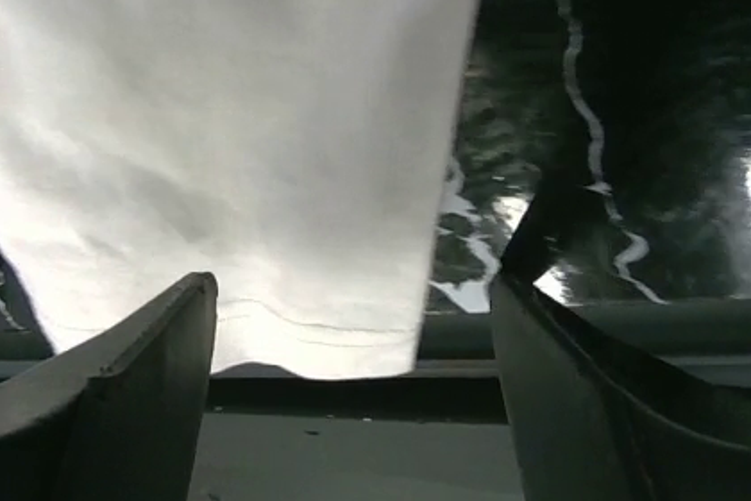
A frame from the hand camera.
Q1. Is the white cloth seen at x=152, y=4 to the gripper's left or to its right?
A1. left

Q2. how far is the white cloth in front of gripper along the direction its pointing
A2. ~0.028 metres

